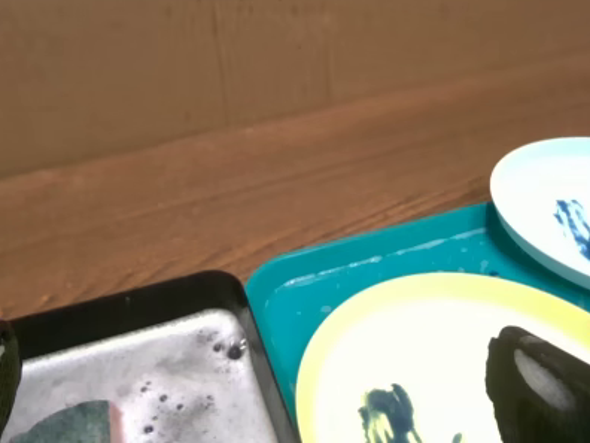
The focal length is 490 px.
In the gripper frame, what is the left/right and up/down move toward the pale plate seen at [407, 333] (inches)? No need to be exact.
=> right: 4 / down: 6
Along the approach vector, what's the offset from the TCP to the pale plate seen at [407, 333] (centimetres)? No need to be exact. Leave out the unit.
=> 16
